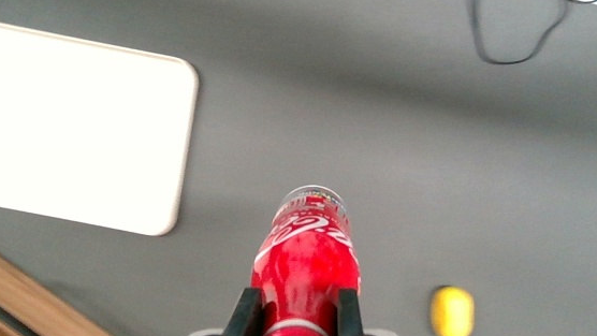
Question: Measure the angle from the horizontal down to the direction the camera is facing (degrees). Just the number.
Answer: 85

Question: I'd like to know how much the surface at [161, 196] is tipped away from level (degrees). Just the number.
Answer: 0

